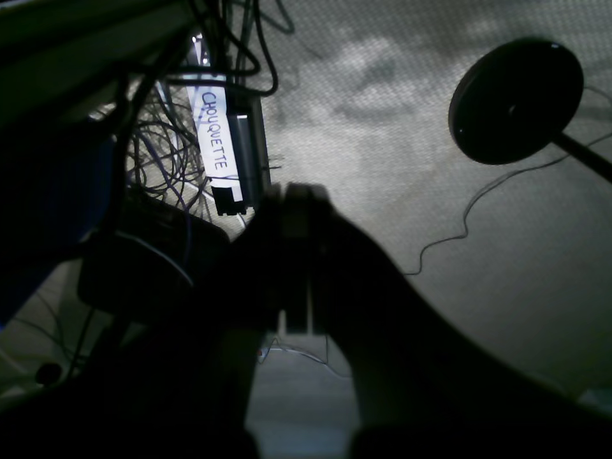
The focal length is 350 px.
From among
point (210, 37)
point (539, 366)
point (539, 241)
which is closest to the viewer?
point (210, 37)

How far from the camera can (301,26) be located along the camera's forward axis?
0.571 metres

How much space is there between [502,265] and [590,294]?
0.901ft

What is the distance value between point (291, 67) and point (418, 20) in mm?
219

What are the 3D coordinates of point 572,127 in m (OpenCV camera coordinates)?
(0.506, -0.194, 0.664)

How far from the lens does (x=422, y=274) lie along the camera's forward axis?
890 mm

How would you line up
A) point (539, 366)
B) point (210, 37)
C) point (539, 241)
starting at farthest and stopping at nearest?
point (539, 366)
point (539, 241)
point (210, 37)

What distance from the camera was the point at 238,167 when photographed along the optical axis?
677mm

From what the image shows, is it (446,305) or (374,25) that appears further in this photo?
(446,305)

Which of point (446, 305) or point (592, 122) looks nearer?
point (592, 122)

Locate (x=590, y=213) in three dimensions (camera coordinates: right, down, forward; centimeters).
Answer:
(62.9, -3.4, 77.5)

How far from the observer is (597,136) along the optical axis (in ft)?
2.210

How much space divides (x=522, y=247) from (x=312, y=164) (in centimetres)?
54.2

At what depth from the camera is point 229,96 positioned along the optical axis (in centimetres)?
60.2

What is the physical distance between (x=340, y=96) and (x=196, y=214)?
1.313 ft

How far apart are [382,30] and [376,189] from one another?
0.983ft

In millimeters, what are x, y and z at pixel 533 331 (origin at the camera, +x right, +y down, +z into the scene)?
(654, 295, 1007)

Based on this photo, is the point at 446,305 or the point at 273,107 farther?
the point at 446,305

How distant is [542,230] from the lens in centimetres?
80.5

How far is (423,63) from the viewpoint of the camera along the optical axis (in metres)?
0.604

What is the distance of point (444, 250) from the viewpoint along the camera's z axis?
2.772 feet

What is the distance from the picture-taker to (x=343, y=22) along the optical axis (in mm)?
567

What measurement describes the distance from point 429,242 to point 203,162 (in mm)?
542
